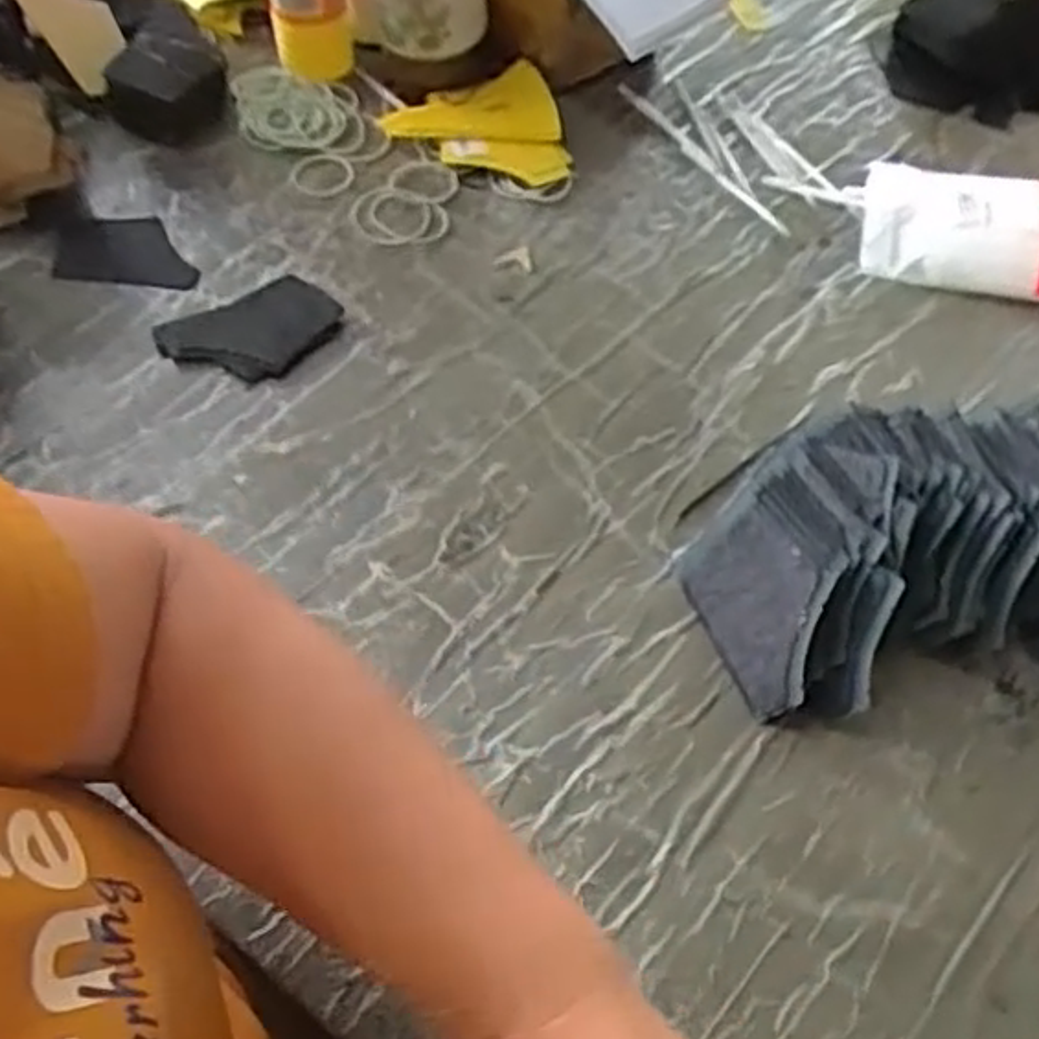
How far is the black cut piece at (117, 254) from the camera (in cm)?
72.7
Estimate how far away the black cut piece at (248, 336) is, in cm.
69.2
